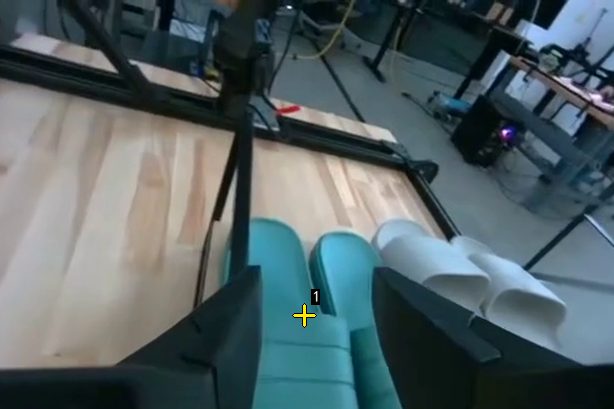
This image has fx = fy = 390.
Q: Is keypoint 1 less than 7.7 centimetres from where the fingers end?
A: No.
